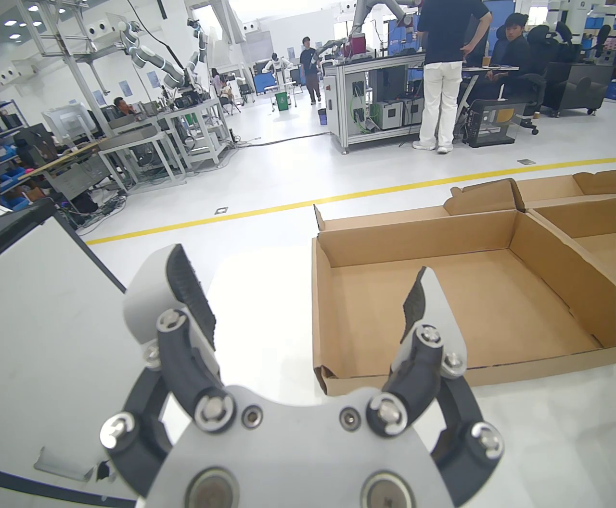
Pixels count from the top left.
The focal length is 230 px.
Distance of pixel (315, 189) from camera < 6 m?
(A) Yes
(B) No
A
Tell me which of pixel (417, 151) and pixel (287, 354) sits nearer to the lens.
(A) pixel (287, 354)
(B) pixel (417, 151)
A
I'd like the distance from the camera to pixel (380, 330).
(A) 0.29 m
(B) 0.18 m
A
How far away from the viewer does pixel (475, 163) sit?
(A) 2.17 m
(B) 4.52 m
A
